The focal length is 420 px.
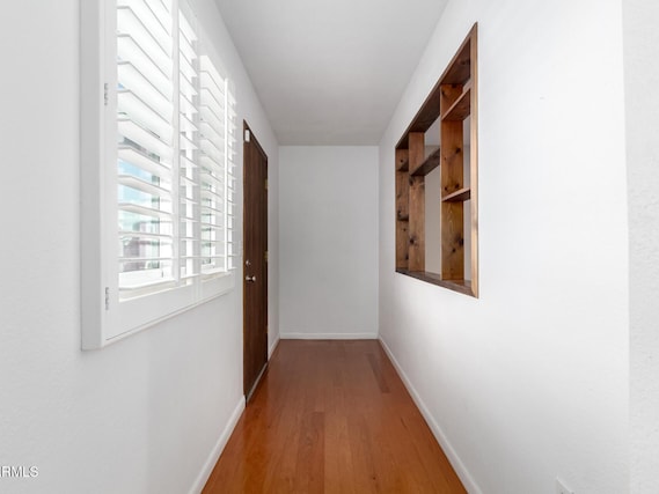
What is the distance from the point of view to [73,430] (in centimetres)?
100

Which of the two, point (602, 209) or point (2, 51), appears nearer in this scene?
point (2, 51)

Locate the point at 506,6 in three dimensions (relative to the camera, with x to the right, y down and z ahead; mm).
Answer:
(676, -919, 1606)

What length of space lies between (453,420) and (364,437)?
60 cm

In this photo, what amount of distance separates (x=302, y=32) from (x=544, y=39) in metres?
1.69

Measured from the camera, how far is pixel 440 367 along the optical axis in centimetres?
251

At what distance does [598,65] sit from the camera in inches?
41.8

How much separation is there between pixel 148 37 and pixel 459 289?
1.70 meters

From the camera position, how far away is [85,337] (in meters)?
1.03

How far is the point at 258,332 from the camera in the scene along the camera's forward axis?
3701 millimetres

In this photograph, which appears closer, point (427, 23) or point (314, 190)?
point (427, 23)

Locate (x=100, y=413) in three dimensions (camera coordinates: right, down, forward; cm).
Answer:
(-61, 44, 111)

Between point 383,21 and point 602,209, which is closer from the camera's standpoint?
point 602,209

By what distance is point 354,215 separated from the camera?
17.8 feet

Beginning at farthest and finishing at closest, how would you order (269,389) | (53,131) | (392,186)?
(392,186)
(269,389)
(53,131)

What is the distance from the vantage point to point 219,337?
7.83 feet

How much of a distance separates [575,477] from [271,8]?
2.51 meters

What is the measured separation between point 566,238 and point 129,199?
131 cm

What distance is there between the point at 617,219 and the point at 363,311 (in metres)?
4.56

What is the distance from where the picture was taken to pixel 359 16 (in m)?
2.44

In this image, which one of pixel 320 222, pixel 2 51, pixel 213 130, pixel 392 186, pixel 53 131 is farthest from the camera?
pixel 320 222

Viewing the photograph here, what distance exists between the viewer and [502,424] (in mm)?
1654

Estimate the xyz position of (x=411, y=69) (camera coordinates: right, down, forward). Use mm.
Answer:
(623, -1344, 3188)
